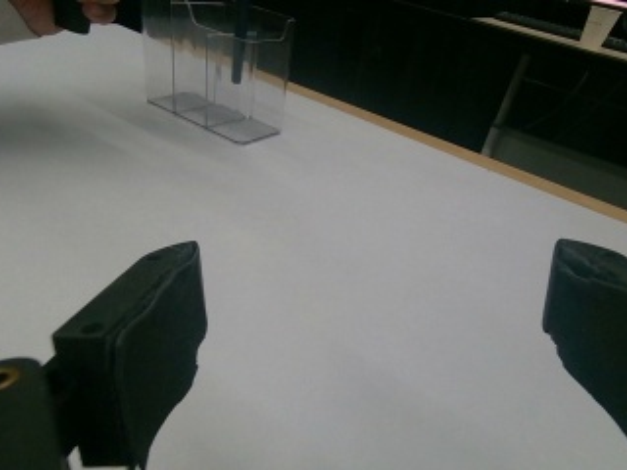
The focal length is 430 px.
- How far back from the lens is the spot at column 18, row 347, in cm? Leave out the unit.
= 17.7
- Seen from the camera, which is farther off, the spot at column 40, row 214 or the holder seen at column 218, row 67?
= holder seen at column 218, row 67
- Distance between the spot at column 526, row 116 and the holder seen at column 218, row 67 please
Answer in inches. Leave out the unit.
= 61.3
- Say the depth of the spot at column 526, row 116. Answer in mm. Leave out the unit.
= 1584
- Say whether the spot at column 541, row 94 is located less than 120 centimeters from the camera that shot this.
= Nope.
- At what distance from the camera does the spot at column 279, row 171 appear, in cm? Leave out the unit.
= 34.7
